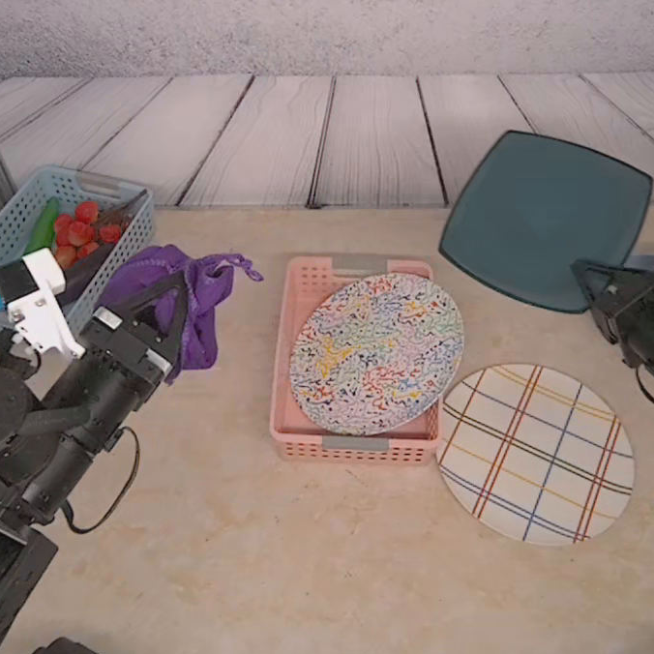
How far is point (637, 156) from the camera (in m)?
1.191
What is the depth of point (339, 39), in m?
1.036
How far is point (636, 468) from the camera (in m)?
0.923
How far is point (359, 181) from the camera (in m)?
1.237
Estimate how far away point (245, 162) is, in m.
1.203
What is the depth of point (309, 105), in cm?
112.2
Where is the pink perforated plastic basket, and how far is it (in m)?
(297, 430), 0.969 m
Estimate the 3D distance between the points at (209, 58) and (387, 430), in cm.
58.2
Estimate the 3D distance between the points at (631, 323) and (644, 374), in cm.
4.8
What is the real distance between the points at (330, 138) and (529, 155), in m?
0.415
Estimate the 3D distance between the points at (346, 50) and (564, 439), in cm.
61.4
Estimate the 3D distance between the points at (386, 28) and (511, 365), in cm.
50.3
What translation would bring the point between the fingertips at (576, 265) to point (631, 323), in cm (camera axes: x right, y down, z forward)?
1.9, 5.2, -8.8
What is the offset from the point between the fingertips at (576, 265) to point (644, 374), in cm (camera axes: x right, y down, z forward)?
3.2, 9.9, -8.8
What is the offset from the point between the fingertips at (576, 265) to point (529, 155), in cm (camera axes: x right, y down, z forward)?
-2.7, -12.4, 7.1
